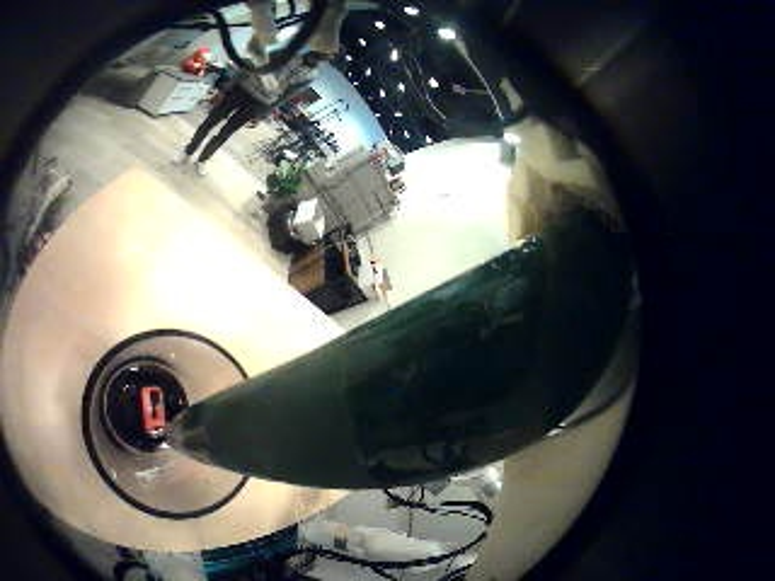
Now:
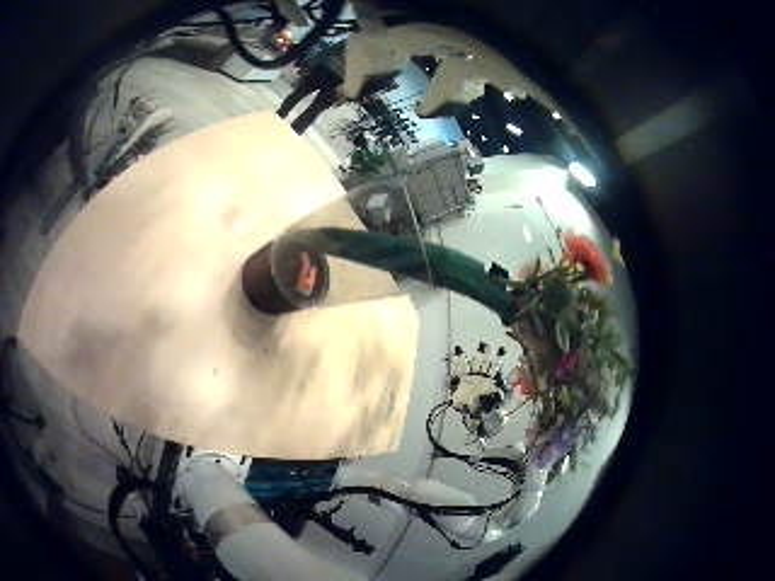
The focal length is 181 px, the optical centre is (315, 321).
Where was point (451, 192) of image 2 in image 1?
[374, 197]
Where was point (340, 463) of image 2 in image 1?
[299, 524]
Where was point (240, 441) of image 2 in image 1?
[177, 542]
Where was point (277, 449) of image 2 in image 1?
[213, 541]
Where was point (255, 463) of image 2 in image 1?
[205, 549]
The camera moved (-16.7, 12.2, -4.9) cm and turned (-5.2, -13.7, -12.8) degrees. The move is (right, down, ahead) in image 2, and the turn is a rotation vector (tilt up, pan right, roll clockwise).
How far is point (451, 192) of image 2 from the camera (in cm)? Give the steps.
In image 1: (374, 197)
Lens distortion: too large to triangulate
Depth ~ 141.1 cm
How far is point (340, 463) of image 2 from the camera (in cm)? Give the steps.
In image 1: (299, 524)
Lens distortion: too large to triangulate
Depth ~ 47.7 cm
